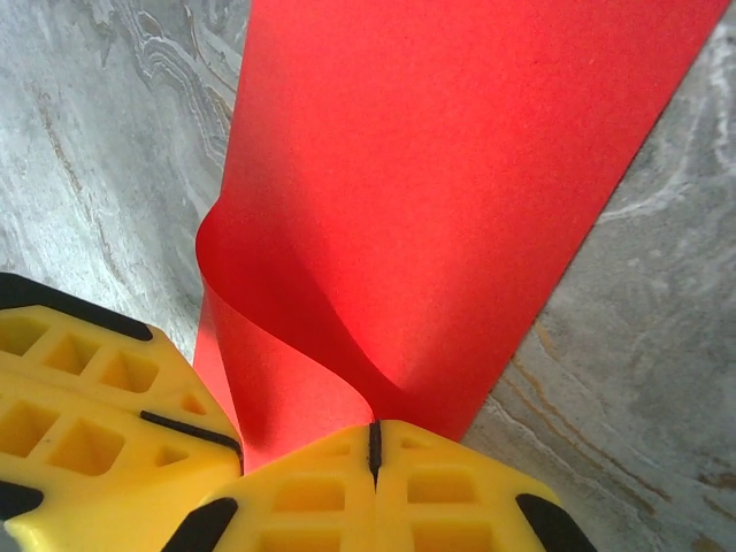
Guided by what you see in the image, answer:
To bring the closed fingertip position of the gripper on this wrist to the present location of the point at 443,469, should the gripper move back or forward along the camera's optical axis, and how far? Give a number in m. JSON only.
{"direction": "back", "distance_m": 0.022}

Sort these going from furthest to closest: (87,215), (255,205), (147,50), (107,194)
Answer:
1. (87,215)
2. (107,194)
3. (147,50)
4. (255,205)

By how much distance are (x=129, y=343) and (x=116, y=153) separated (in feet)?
0.352

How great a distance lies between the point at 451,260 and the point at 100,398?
77 mm

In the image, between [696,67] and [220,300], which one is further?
[220,300]

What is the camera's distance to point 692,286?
62 millimetres

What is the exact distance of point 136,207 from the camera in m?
0.176

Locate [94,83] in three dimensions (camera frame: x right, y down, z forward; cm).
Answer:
(-11.1, -7.8, 18.0)

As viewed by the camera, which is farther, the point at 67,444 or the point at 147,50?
the point at 147,50

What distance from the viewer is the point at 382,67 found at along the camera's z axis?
8.6 cm

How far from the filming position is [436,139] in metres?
0.082

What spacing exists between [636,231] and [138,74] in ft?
0.533

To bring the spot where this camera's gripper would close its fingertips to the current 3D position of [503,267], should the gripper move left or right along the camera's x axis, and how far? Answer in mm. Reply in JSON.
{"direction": "right", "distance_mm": 22}

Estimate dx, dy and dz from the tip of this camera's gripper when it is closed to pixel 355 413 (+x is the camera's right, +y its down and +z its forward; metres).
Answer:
(-0.004, -0.003, 0.011)

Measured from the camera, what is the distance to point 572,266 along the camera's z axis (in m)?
0.072

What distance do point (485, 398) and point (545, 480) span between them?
1.8cm

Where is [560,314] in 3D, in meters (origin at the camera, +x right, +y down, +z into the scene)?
(0.032, 0.006, 0.075)

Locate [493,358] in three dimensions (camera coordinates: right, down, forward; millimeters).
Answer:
(23, 15, 84)

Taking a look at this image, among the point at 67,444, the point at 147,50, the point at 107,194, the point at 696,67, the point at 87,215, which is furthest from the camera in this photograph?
the point at 87,215

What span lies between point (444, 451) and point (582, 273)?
1.47 inches

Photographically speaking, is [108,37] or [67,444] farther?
[108,37]

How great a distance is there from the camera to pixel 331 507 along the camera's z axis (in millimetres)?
72

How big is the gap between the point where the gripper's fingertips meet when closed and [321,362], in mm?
25

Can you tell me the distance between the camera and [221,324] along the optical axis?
12.8 cm

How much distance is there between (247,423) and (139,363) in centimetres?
3.7

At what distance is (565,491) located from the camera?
8.0 centimetres

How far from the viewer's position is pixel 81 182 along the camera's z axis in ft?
0.692
